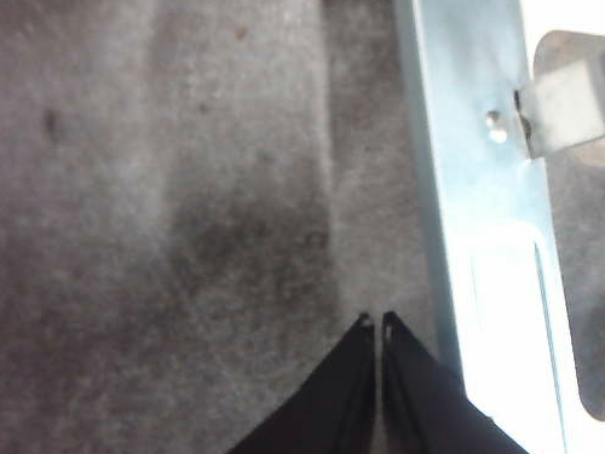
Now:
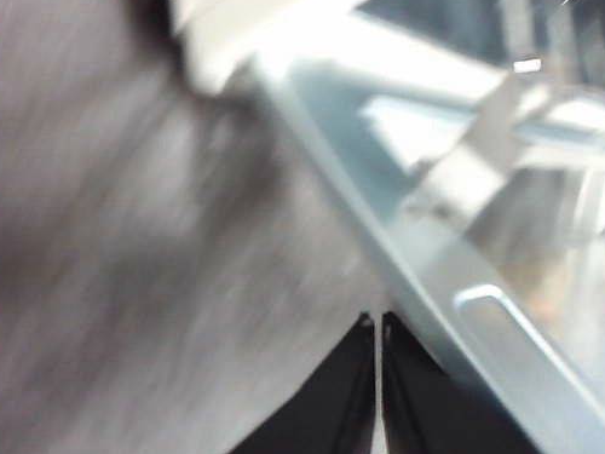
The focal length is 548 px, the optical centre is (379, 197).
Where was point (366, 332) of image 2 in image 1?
on the gripper
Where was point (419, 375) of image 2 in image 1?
on the gripper
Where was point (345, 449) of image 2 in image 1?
on the gripper
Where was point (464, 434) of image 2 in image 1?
on the gripper
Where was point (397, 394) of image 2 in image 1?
on the gripper
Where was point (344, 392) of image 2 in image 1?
on the gripper
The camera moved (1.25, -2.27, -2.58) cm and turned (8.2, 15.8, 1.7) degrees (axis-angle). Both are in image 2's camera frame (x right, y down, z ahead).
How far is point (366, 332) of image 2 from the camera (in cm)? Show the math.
In image 1: it moves with the camera, so can't triangulate
Estimated depth: about 10.7 cm
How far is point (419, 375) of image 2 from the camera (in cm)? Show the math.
In image 1: it moves with the camera, so can't triangulate
Estimated depth: about 8.9 cm
